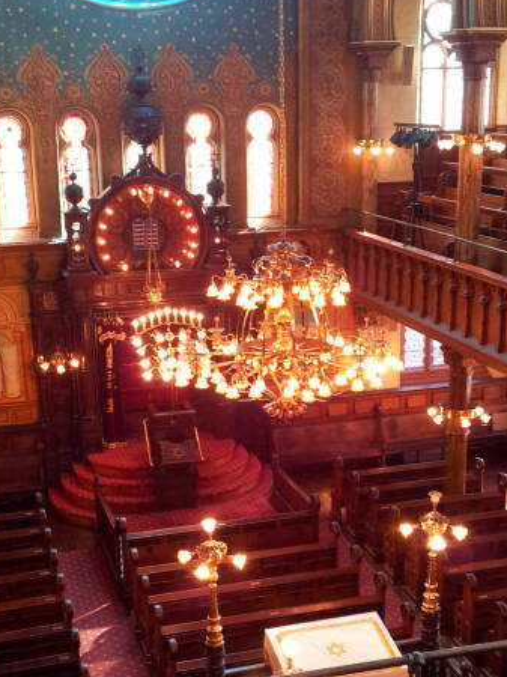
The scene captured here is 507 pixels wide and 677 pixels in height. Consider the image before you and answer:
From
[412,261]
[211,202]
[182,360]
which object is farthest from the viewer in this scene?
[211,202]

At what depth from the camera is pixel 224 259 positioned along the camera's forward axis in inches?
809

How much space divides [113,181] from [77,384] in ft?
13.7

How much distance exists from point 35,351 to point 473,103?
986cm

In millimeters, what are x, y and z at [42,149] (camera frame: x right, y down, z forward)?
(-4234, -3783, 20303)

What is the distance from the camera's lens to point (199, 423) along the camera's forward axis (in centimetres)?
2145

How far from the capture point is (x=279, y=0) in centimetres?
2080

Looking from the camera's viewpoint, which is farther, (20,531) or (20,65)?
(20,65)

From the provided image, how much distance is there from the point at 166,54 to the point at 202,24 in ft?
3.15

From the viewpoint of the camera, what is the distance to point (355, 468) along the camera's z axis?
20568 millimetres

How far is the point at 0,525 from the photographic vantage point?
1567 cm

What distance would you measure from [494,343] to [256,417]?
287 inches

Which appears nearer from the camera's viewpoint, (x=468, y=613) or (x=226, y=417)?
(x=468, y=613)

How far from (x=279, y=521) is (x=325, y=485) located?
17.6 ft

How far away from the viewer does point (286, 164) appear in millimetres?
21652

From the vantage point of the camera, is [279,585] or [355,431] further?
[355,431]

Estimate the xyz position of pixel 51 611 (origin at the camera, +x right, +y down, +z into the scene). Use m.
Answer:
(-2.60, 3.52, 12.71)

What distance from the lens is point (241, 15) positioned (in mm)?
20747

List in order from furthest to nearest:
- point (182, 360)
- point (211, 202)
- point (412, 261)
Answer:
point (211, 202) → point (412, 261) → point (182, 360)

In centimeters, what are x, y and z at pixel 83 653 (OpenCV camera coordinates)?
(-244, 453, 1413)

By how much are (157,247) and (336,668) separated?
15265 millimetres

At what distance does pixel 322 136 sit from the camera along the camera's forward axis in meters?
21.5

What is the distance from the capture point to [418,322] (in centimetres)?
1768
